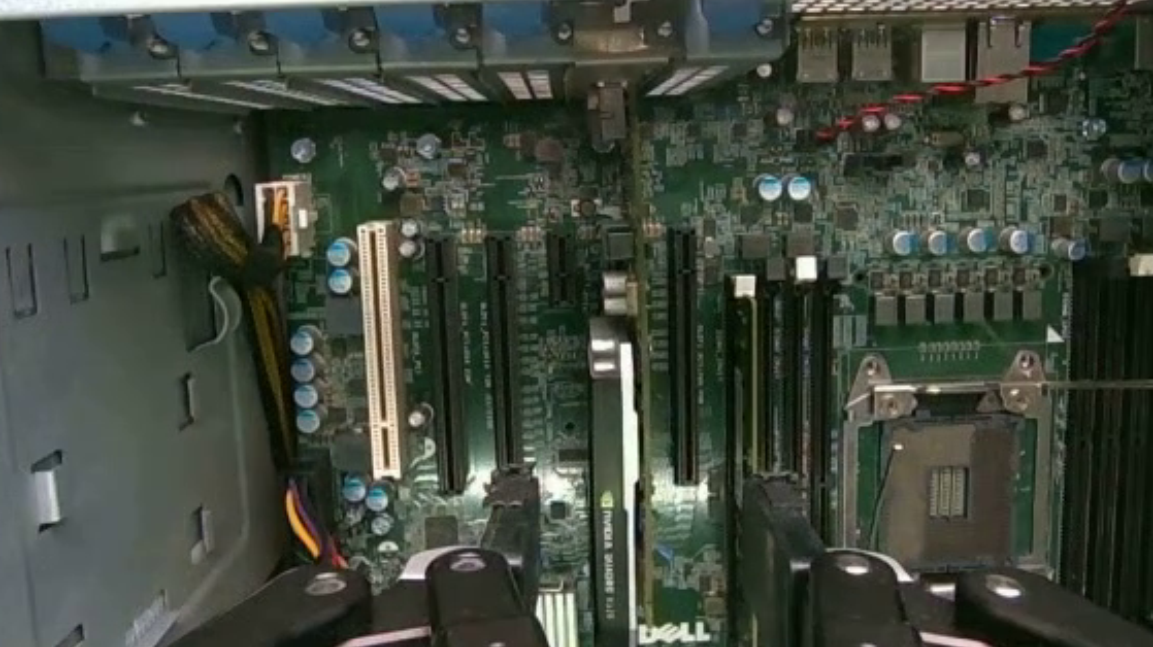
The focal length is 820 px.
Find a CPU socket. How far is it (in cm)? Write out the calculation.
Position in the image: (947, 472)
Edges: (840, 463), (1050, 459)
Size in pixels = √((1050 - 840)² + (463 - 459)²) = 210 px
Real size ≈ 7.8 cm
Distance from the camera = focal length × real size / size in pixels = 820 × 7.8 / 210 = 30.5 cm
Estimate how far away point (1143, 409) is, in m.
0.290
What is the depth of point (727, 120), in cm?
27.6
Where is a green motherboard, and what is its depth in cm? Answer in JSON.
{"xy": [927, 221], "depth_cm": 28.2}
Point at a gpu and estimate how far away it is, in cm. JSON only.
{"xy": [613, 472], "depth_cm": 22.2}
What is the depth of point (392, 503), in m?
0.286
